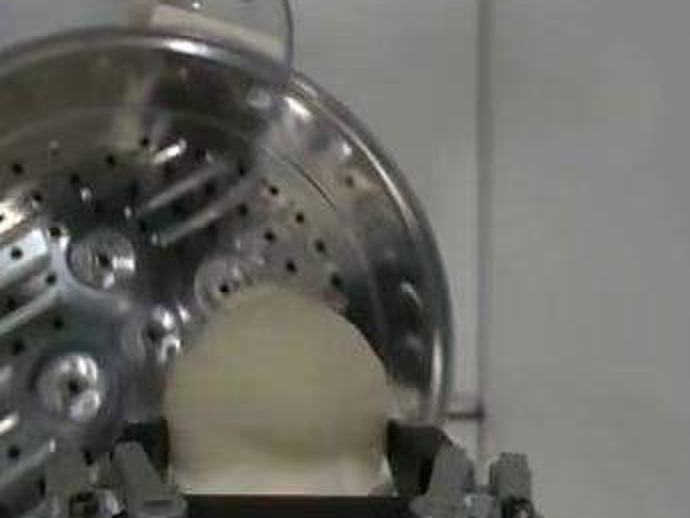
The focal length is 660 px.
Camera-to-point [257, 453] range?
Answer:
21.5cm
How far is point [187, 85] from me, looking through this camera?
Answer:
37.5cm
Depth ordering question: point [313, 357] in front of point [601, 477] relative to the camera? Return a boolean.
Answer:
True
